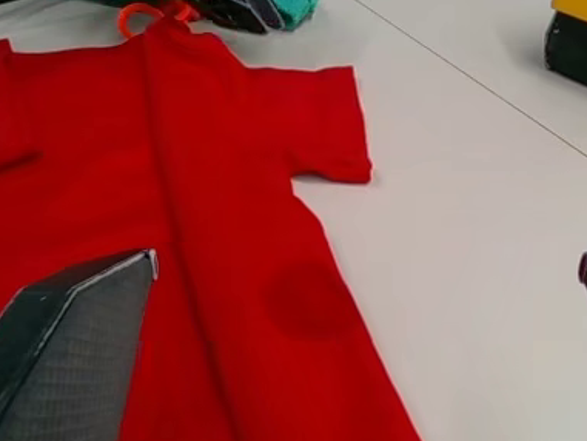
1. If you measured straight from the point at x=113, y=184 to the point at x=10, y=68 with a ruler, what would you get? A rough figure will do.
It's about 126 mm.
2. How far does the camera sit from the point at x=244, y=130? A rough figure will do.
Depth: 325 mm.
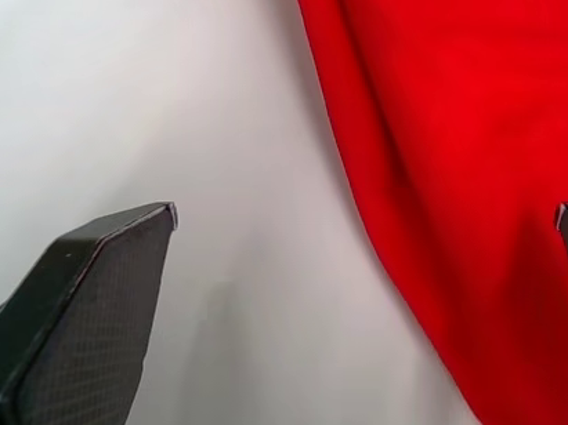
3. If you measured straight from the point at x=310, y=50 to the point at x=203, y=282 with a ruler, what would you get? A rough figure will do.
It's about 64 mm.
4. How far does the camera sit from the point at x=109, y=126? A rough figure will do.
Depth: 130 mm.
